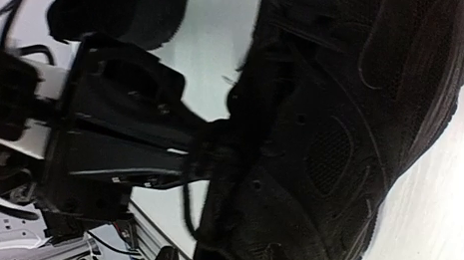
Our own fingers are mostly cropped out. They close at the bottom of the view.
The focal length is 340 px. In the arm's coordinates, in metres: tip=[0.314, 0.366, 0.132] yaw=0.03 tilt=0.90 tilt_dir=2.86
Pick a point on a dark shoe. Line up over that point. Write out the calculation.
Dark shoe: pixel (359, 63)
Where the gripper would land: (334, 191)
Error right in the image ≈ 0.003 m
Error up in the image ≈ 0.052 m
Image right, in the arm's axes = (cos(yaw), sin(yaw)) = (cos(0.03), sin(0.03)) = (1.000, 0.030)
Image up, in the arm's axes = (-sin(yaw), cos(yaw)) = (-0.030, 1.000)
Move = error right × image right + error up × image up = 0.003 × (1.000, 0.030) + 0.052 × (-0.030, 1.000) = (0.001, 0.052) m
Target = tip + move = (0.314, 0.366) + (0.001, 0.052) = (0.315, 0.418) m
Length of the move = √(0.001² + 0.052²) = 0.052 m
Lined up before moving (within 0.02 m)? 0.052 ≥ 0.02, so no
